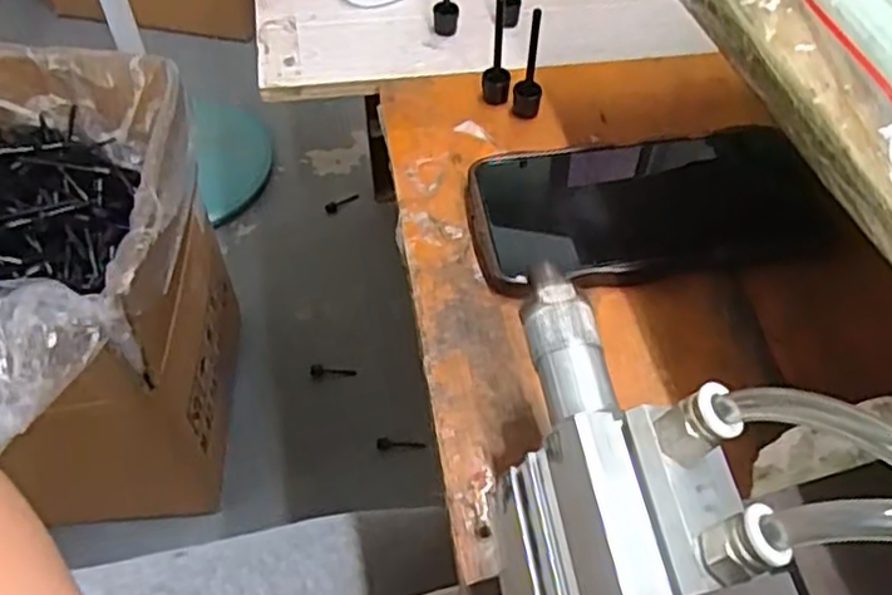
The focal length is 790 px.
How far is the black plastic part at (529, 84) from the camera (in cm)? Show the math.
Edge pixels: (541, 10), (522, 120)
Physical span ≈ 5.7 cm
Apparent span = √((541 - 522)² + (120 - 10)²) = 112 px
Depth = focal length × physical span / apparent span = 790 × 5.7 / 112 = 40.2 cm
